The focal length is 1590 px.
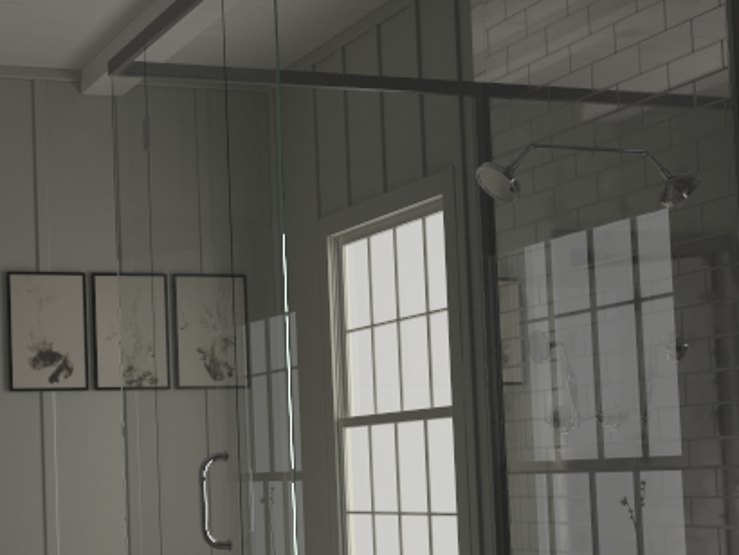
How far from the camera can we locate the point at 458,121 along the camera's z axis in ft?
11.9

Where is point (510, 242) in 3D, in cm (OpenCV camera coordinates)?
(31, -8, 363)

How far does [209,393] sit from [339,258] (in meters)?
0.57

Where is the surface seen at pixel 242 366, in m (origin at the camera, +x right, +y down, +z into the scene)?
(-0.29, 0.20, 3.60)

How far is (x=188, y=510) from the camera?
154 inches

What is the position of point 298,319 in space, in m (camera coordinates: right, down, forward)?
(-0.15, 0.09, 3.38)

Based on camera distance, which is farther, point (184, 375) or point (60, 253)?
point (60, 253)

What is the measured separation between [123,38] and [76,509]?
179 cm

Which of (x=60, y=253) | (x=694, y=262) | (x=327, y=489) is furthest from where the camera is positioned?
(x=60, y=253)

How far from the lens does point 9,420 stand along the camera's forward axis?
5.95 metres

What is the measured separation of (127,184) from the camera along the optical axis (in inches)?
173

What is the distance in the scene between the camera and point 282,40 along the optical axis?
11.3ft

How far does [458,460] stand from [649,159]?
0.87m

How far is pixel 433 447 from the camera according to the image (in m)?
3.48

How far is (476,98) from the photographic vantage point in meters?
3.64

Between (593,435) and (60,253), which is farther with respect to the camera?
(60,253)

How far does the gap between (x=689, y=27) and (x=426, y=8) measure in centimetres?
70

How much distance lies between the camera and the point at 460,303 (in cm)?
356

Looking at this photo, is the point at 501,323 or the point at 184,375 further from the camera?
the point at 184,375

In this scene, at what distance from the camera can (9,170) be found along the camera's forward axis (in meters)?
6.08

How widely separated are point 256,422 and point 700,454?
105 centimetres

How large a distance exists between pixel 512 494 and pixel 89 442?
2.89m

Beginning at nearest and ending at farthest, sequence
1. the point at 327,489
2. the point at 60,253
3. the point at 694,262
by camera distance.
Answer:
the point at 327,489, the point at 694,262, the point at 60,253
